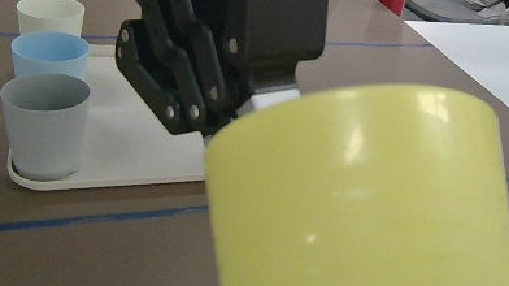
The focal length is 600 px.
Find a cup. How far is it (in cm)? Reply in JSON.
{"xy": [64, 94], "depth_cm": 59.0}
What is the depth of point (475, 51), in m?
1.448
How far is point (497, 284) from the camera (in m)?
0.137
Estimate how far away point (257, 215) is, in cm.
13.6
